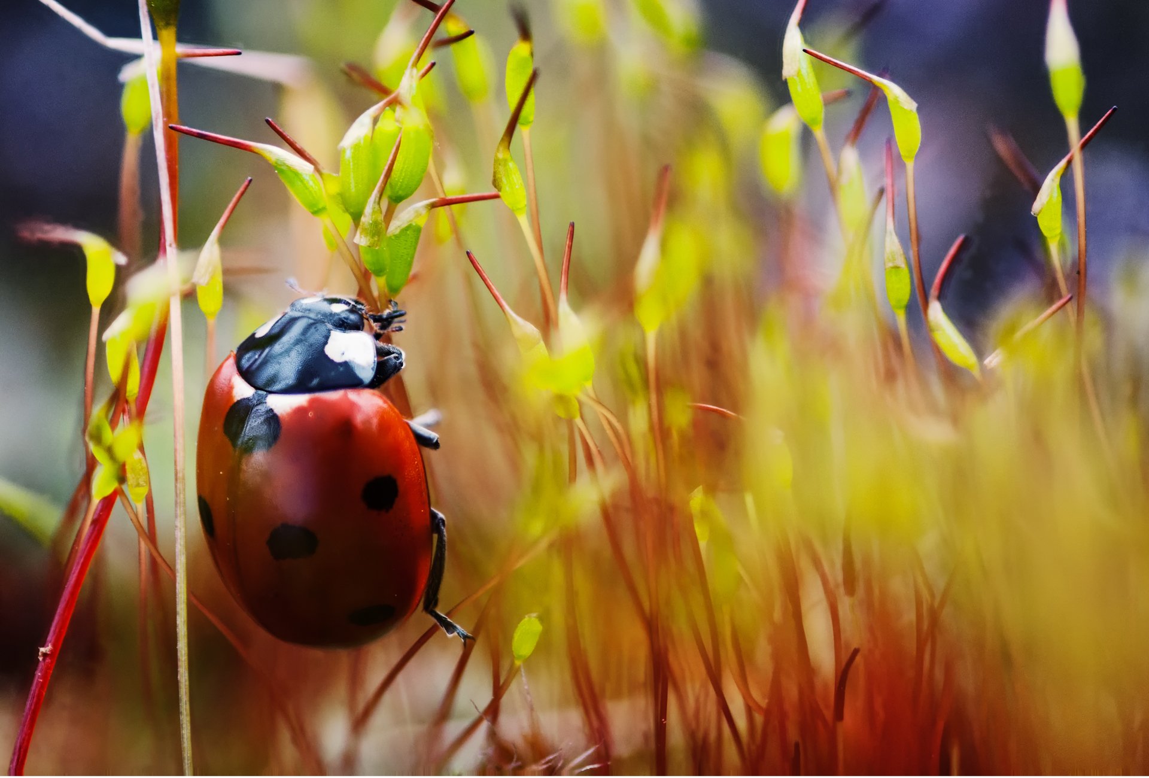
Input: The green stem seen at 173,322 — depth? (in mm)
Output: 20
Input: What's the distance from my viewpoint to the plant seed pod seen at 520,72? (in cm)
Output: 2.1
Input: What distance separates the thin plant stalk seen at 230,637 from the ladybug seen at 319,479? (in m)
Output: 0.005
